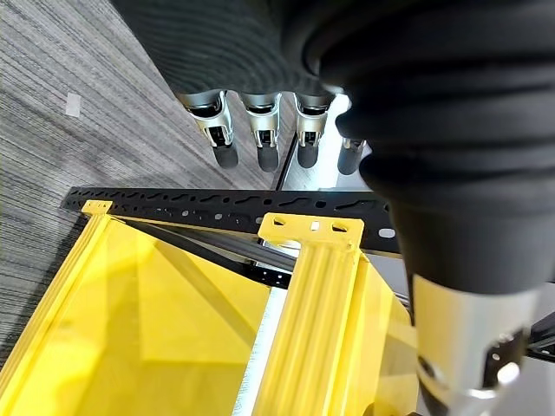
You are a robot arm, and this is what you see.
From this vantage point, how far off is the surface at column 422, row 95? Approx. 0.044 m.
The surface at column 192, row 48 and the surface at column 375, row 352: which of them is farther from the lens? The surface at column 375, row 352.
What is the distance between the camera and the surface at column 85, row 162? Approx. 0.503 m.
